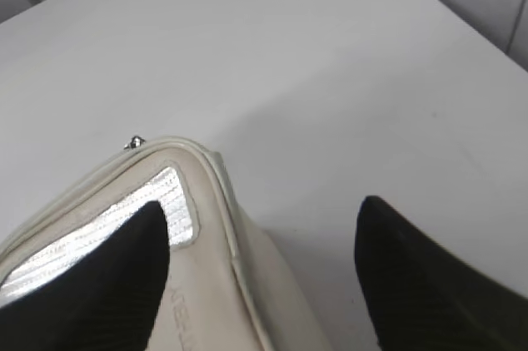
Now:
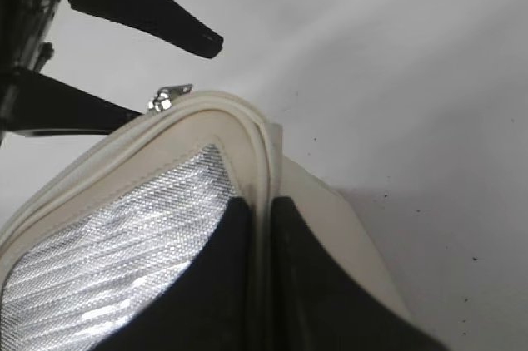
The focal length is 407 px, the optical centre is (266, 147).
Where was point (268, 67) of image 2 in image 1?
[216, 122]
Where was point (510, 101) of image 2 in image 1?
[391, 142]
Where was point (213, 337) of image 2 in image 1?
on the gripper
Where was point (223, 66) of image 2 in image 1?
[178, 122]
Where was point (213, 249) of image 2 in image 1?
on the gripper
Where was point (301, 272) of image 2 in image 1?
on the gripper
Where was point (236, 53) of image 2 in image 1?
[189, 112]
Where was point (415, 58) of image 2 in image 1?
[326, 115]
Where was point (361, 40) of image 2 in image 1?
[288, 102]
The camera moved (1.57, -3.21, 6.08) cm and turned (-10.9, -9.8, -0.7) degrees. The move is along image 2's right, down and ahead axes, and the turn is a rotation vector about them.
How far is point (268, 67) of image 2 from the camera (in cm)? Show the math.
Same point in image 1: (216, 122)
Lens distortion: small
Without the rotation = (216, 122) rotated by (10.9, 9.8, 0.7) degrees = (286, 42)
Parallax in y = 42 - 67 = -25 px
Pixels from centre = 42 - 147 = -105 px
Depth = (focal length * move down - pixels from centre * move ahead) / parallax = (407 * (-3.21) - (-105) * 6.08) / (-25) = (-1306.47 - (-638.4)) / (-25) = -668.07 / (-25) = 26.7 cm
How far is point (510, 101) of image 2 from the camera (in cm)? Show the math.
Same point in image 1: (391, 142)
Lens distortion: small
Without the rotation = (391, 142) rotated by (10.9, 9.8, 0.7) degrees = (477, 62)
Parallax in y = 62 - 101 = -39 px
Pixels from centre = 62 - 147 = -85 px
Depth = (focal length * move down - pixels from centre * move ahead) / parallax = (407 * (-3.21) - (-85) * 6.08) / (-39) = (-1306.47 - (-516.8)) / (-39) = -789.67 / (-39) = 20.2 cm
